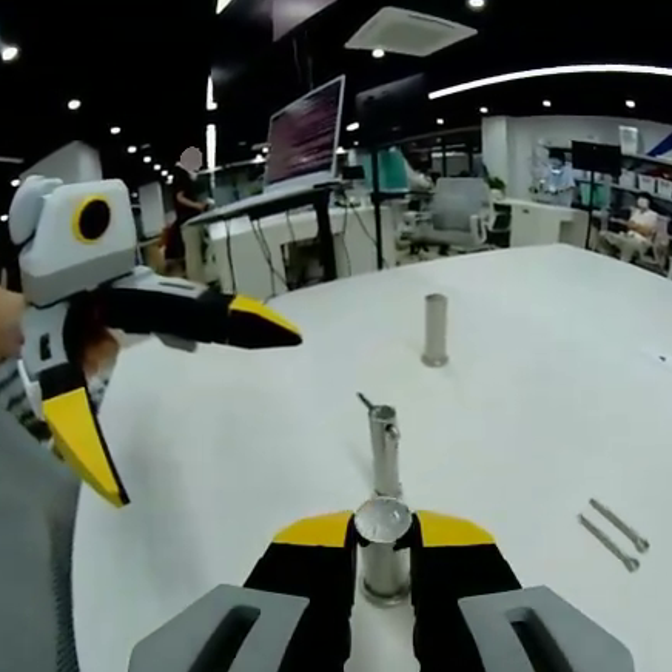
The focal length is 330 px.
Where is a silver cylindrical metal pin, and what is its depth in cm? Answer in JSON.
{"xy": [436, 304], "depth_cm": 27.0}
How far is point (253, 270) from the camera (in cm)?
179.4
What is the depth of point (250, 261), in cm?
176.3
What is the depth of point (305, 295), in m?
0.507
